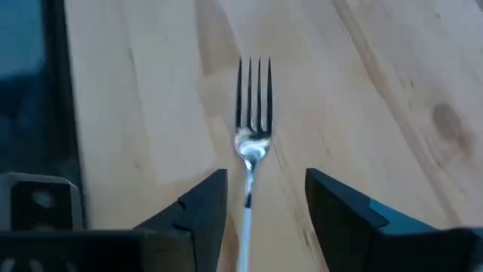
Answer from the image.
[request] How far past the fingertips, in the pointing direction, is the fork seen at (252, 136) in centimeters? Leave out the unit.
[reply] 5.9
[request] Lateral shift needed to align the end effector with the fork seen at (252, 136) in centimeters? Leave out the unit. Positive means right.
[reply] -0.6
